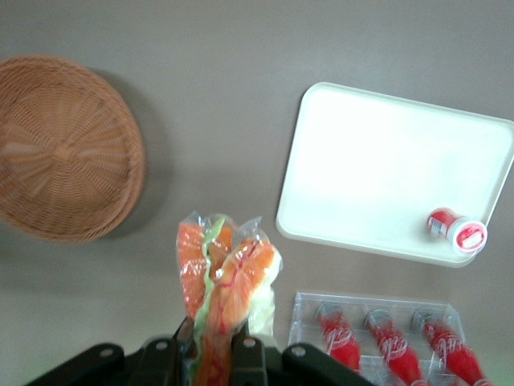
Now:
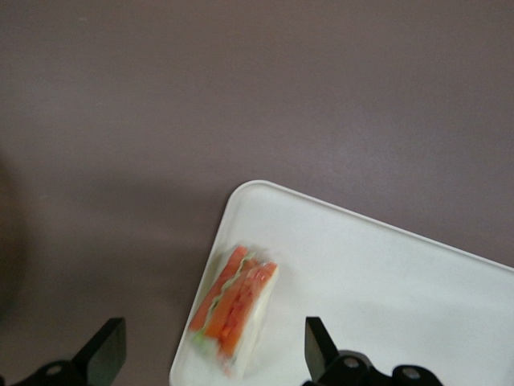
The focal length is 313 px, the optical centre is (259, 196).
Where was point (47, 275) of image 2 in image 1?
[188, 169]
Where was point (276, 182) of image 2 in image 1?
[330, 83]
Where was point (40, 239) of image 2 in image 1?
[180, 146]
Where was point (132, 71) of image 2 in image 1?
[224, 19]
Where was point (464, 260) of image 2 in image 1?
[456, 116]
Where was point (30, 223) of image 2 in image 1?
[172, 137]
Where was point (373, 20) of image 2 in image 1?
out of view
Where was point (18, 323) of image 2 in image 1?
[175, 203]
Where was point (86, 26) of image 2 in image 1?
out of view
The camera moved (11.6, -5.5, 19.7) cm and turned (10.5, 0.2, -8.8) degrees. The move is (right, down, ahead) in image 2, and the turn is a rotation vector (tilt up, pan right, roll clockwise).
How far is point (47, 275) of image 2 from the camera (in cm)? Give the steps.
In image 1: (188, 169)
Lens distortion: small
Without the rotation = (188, 169) rotated by (-10.5, -0.2, 8.8) degrees = (188, 216)
Disparity in x = 188 - 47 = 141 px
Pixels from centre = 188 - 259 = -71 px
Depth = (focal length · move right - pixels from centre · move ahead) / disparity = (313 · 11.6 - (-71) · 19.7) / 141 = (3630.8 - (-1398.7)) / 141 = 5029.5 / 141 = 35.7 cm
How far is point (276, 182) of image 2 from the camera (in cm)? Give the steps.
In image 1: (330, 83)
Lens distortion: small
Without the rotation = (330, 83) rotated by (-10.5, -0.2, 8.8) degrees = (337, 156)
Disparity in x = 337 - 276 = 61 px
Pixels from centre = 337 - 259 = 78 px
Depth = (focal length · move right - pixels from centre · move ahead) / disparity = (313 · 11.6 - 78 · 19.7) / 61 = (3630.8 - 1536.6) / 61 = 2094.2 / 61 = 34.3 cm
